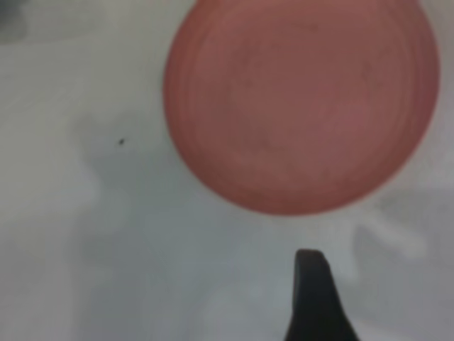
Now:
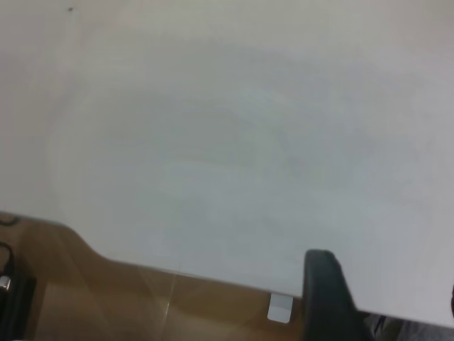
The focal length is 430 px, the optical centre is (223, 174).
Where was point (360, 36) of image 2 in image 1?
out of view
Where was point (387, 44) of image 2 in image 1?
out of view
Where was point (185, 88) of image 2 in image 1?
[267, 249]
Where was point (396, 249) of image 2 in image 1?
out of view
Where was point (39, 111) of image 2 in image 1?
[93, 288]
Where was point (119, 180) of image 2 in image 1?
out of view
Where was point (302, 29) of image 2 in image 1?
[449, 135]
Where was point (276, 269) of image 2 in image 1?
out of view
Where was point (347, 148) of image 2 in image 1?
out of view
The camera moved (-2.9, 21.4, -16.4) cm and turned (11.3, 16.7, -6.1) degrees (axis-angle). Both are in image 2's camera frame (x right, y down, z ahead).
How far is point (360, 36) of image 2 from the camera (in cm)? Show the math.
Same point in image 1: out of view, so can't triangulate
Estimated depth ≈ 49.6 cm
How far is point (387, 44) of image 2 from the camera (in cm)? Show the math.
Same point in image 1: out of view, so can't triangulate
Estimated depth ≈ 49.2 cm
